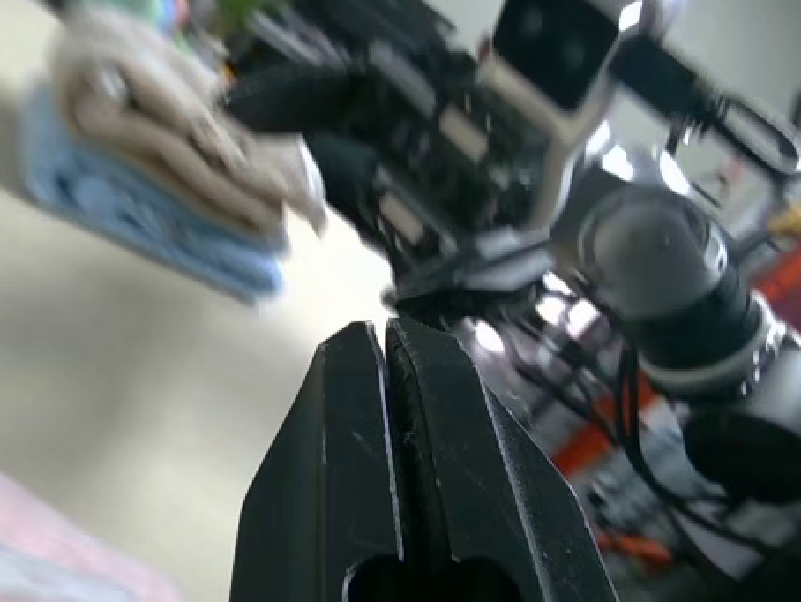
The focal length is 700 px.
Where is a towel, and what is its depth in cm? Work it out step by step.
Location: (87, 184)
Opposite edges: (21, 131), (275, 290)
Apparent span = √((275 - 21)² + (290 - 131)²) = 300 px
Physical span ≈ 16.5 cm
Distance = focal length · physical span / apparent span = 700 · 16.5 / 300 = 38.5 cm
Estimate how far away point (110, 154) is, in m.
0.35
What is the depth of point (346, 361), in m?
0.08
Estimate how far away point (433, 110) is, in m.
0.24
